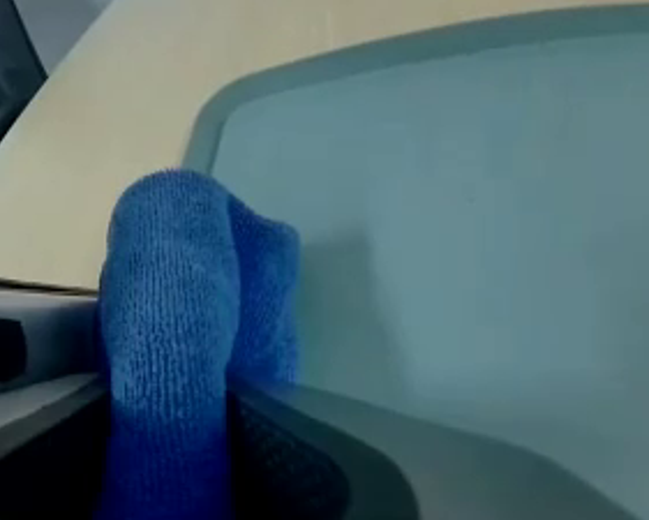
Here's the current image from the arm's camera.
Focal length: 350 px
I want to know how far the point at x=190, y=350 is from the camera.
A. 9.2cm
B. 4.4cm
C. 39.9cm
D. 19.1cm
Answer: A
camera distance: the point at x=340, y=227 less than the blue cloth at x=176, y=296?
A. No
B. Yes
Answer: A
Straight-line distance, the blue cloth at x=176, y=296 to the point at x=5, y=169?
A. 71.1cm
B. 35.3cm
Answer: B
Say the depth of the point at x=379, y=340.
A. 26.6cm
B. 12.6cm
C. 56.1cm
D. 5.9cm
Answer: B
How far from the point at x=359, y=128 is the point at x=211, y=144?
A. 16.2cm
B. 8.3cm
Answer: B
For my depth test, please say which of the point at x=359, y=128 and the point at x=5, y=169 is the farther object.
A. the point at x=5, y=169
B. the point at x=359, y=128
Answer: A
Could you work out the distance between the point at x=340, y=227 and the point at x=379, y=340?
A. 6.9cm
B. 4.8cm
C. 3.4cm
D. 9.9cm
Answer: B
